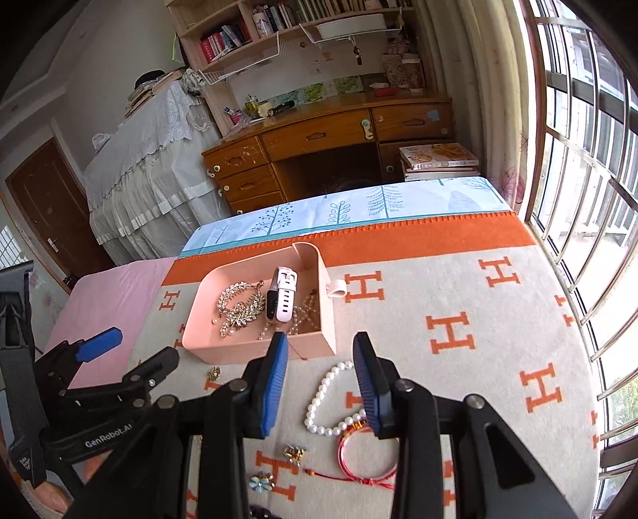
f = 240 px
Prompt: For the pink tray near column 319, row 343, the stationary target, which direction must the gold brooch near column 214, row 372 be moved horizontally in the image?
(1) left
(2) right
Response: 2

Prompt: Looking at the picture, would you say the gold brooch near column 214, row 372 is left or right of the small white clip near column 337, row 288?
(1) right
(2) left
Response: 2

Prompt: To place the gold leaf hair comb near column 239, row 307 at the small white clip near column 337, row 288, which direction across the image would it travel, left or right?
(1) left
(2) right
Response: 2

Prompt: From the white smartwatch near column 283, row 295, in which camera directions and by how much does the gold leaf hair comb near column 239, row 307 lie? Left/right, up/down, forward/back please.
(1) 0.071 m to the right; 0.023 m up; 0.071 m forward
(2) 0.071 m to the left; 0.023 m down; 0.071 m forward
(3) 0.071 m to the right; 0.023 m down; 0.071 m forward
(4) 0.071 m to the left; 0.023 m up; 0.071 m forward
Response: 2

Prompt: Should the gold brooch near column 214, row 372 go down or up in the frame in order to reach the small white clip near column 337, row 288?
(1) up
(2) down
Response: 1

